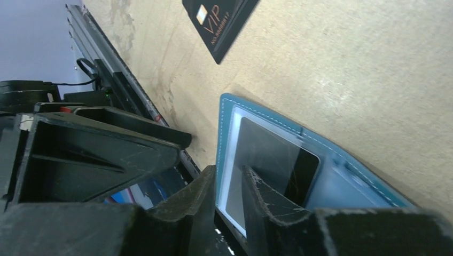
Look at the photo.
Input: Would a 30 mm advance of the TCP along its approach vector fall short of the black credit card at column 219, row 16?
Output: Yes
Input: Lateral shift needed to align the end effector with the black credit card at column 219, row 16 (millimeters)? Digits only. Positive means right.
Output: -5
